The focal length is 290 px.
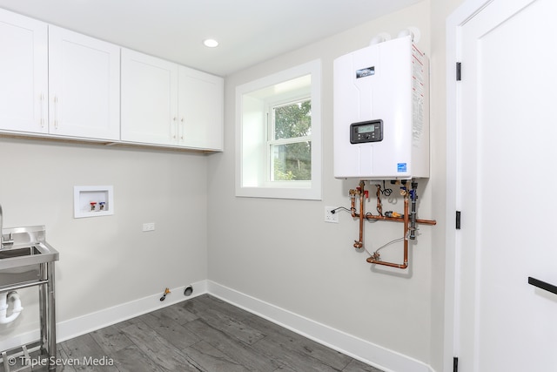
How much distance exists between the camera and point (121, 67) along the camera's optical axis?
7.92 feet

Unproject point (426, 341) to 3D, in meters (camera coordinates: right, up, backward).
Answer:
(0.95, -1.00, -1.83)

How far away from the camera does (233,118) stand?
307cm

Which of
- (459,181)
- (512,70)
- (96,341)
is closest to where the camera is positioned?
(512,70)

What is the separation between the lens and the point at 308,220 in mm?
2465

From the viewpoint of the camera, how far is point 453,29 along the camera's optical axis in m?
1.56

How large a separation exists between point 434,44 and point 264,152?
1.88m

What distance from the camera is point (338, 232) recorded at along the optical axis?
2.26 m

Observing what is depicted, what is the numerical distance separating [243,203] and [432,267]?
183 cm

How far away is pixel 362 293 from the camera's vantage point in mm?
2127

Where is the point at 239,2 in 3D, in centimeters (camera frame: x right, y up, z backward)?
(-25, 118, -184)

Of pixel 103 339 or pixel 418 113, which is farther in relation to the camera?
pixel 103 339

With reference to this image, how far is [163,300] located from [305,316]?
5.02ft

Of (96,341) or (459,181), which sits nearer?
(459,181)

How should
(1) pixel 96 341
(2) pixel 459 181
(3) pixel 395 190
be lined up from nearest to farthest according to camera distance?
(2) pixel 459 181, (3) pixel 395 190, (1) pixel 96 341

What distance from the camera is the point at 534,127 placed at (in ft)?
3.68

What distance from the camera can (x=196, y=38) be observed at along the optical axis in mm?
2316

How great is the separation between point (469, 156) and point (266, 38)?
1.73 m

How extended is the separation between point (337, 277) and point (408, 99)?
1413 mm

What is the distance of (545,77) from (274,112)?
2371mm

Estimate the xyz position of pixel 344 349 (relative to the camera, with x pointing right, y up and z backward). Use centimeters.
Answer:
(51, -127, -221)

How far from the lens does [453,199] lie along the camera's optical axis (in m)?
1.58

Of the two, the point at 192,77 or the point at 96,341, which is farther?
the point at 192,77
